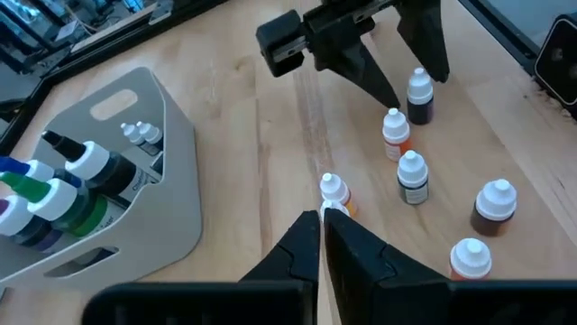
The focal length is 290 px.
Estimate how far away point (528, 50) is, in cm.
23.9
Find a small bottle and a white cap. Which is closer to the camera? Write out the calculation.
Small bottle: at (395, 125), depth ≈ 19.5 cm
White cap: at (496, 203), depth ≈ 14.8 cm
Comparison: 14.8 < 19.5
Closer to the camera: white cap
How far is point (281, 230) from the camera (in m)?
0.234
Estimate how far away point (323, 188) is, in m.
0.191
